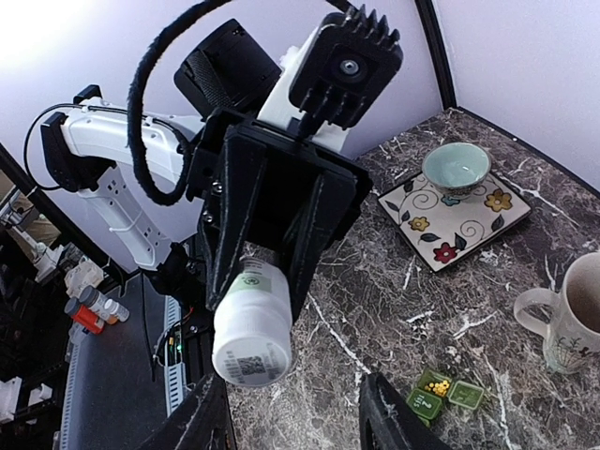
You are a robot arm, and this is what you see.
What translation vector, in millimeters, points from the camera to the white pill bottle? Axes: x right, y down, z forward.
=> (-12, 29, 99)
